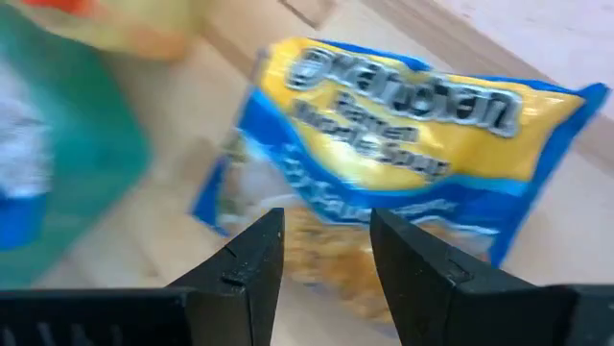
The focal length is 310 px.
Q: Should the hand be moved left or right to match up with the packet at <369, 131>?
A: right
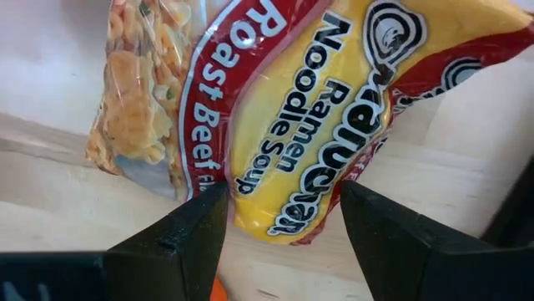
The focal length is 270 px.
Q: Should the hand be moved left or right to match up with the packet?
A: left
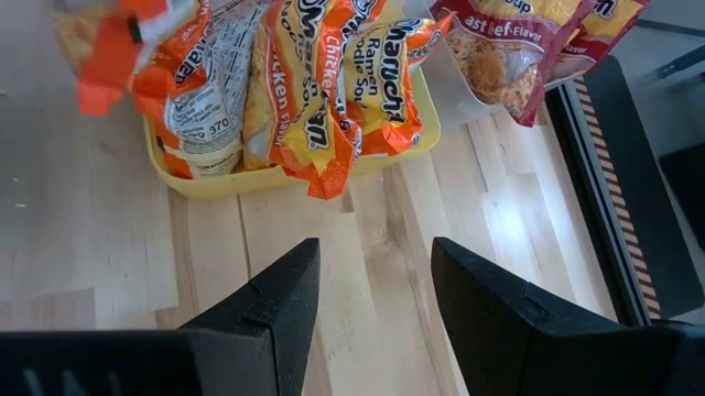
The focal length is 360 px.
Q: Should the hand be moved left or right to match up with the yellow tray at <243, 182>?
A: left
